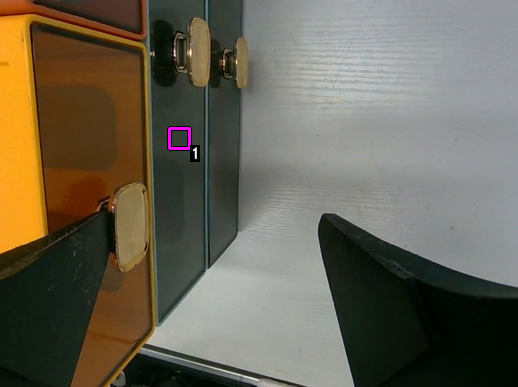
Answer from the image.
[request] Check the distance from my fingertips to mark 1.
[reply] It's 8.3 cm.
